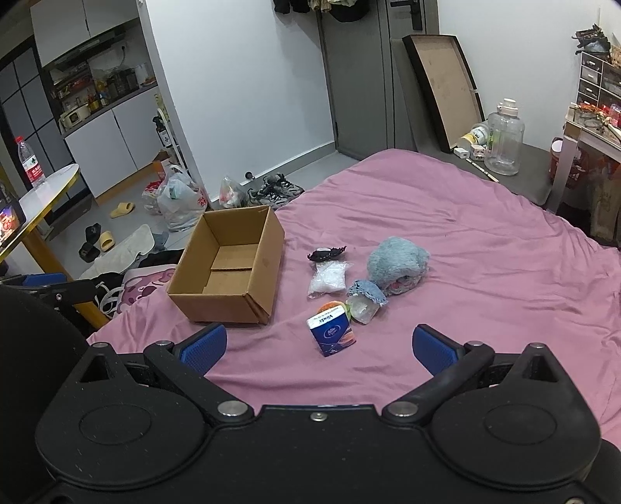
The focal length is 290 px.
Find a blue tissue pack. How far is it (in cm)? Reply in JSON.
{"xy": [330, 329], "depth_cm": 37.0}
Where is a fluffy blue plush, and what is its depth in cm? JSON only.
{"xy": [398, 264], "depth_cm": 41.8}
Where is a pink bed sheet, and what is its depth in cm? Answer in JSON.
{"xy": [514, 277], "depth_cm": 42.4}
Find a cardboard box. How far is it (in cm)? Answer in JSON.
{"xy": [225, 278], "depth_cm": 54.4}
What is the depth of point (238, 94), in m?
1.277
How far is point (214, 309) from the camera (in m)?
0.432
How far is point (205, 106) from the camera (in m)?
1.203
